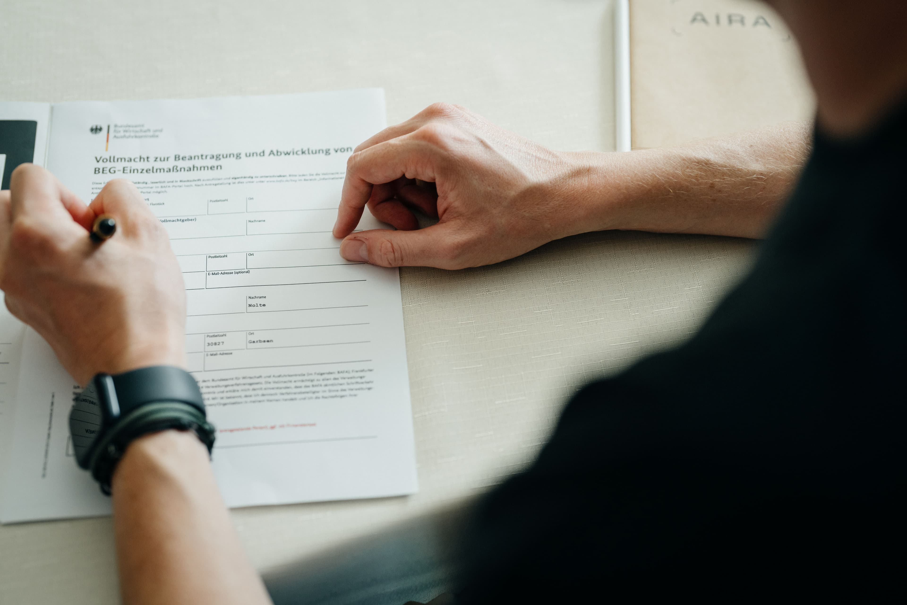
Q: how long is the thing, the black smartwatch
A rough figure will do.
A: 6 centimeters
